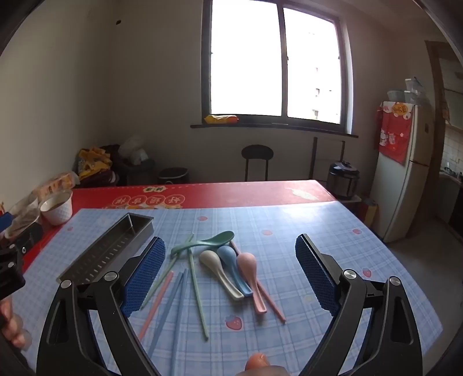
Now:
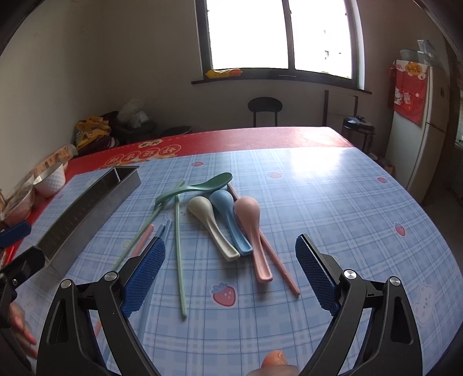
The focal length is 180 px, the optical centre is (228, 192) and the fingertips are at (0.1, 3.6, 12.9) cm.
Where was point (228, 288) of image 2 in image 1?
[236, 318]
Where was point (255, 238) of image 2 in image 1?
[253, 284]
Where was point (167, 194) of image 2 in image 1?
[182, 247]
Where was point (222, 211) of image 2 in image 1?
[228, 263]
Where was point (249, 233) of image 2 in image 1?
[249, 280]
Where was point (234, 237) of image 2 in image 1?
[238, 283]
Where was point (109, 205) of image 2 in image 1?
[129, 250]
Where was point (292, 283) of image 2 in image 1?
[280, 314]
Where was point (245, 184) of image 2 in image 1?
[244, 240]
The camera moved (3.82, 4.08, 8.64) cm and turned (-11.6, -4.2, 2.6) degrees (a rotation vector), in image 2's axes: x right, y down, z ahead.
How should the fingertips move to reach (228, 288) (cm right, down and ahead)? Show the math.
Match in image 1: (236, 318)
Lens distortion: too large to triangulate
Estimated depth ≈ 17.4 cm
Right of the camera ≈ 0.0 cm
Down from the camera ≈ 10.4 cm
Offset = (right, down, depth) - fingertips = (0.0, 10.4, 17.4) - (0.1, 3.6, 12.9) = (-0.1, 6.8, 4.5) cm
If I closed now, would that point be between the fingertips? no
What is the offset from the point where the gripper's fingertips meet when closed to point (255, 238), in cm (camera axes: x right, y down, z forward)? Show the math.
Match in image 1: (253, 284)
Lens distortion: too large to triangulate
Estimated depth ≈ 21.7 cm
Right of the camera ≈ 3.4 cm
Down from the camera ≈ 5.8 cm
Offset = (right, down, depth) - fingertips = (3.4, 5.8, 21.7) - (0.1, 3.6, 12.9) = (3.3, 2.2, 8.8) cm
If I closed now, would that point be between the fingertips? no
